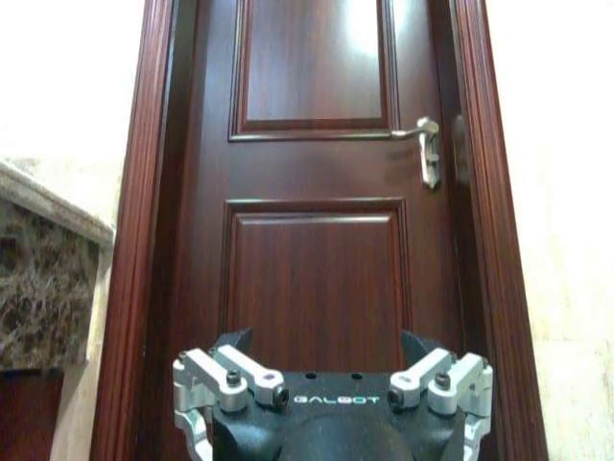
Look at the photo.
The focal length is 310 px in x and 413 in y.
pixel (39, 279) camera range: 0.502 meters
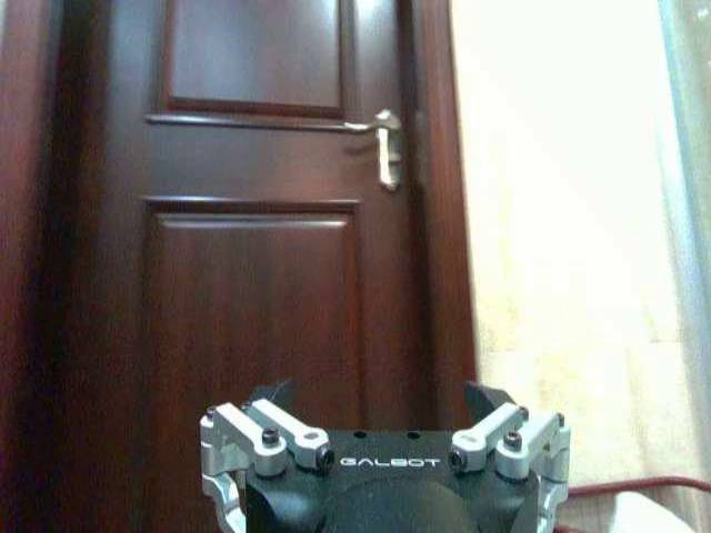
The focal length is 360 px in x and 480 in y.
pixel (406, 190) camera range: 0.830 meters
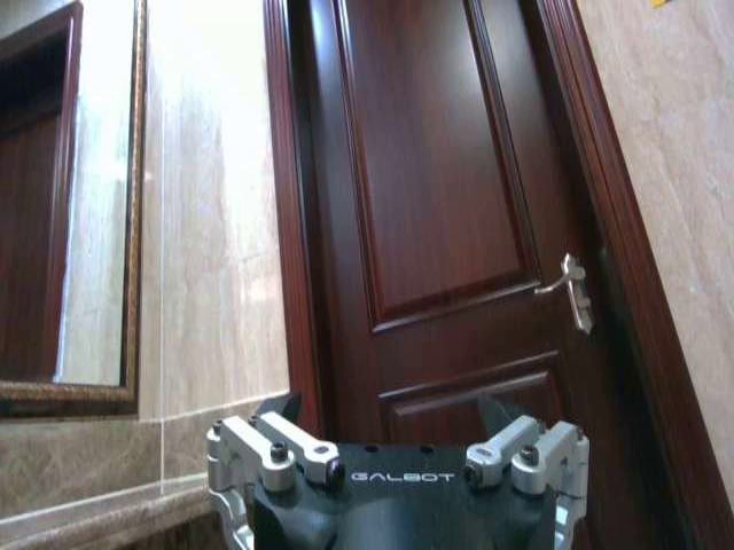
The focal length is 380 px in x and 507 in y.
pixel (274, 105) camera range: 1.119 meters
